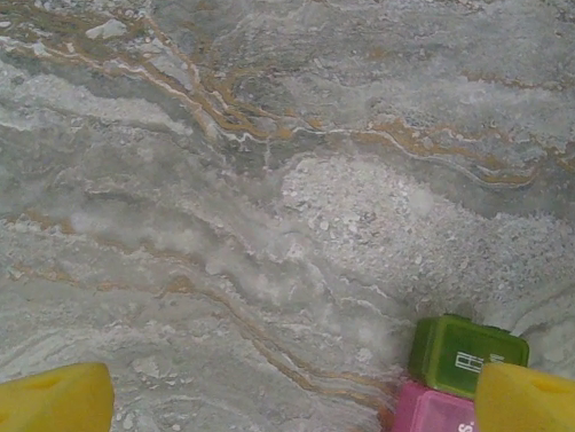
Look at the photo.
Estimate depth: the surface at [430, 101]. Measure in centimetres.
21.7 centimetres
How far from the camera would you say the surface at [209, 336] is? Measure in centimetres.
18.2 centimetres
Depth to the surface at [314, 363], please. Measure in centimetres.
18.7 centimetres
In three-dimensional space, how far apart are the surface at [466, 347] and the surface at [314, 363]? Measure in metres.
0.061 metres
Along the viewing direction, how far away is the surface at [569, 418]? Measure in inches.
2.8 inches
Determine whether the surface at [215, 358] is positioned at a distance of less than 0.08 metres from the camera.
nope
